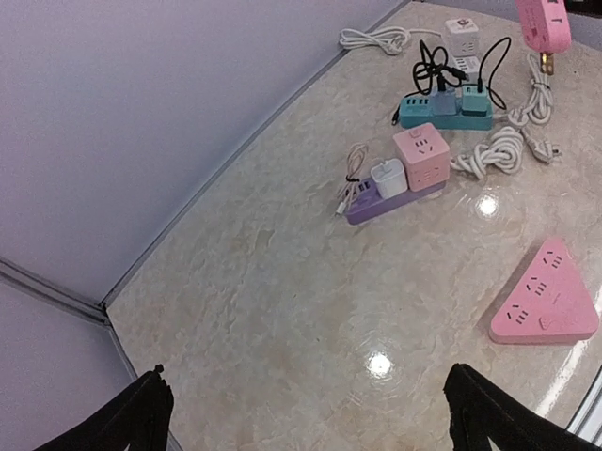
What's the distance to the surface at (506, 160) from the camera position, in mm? 410 mm or so.
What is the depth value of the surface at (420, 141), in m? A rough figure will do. About 0.40 m.
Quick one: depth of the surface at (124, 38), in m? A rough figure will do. 0.42 m or so.
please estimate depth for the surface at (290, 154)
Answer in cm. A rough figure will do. It's about 61 cm away.
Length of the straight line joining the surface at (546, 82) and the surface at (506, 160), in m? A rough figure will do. Just about 0.22 m.
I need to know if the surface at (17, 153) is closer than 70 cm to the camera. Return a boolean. true
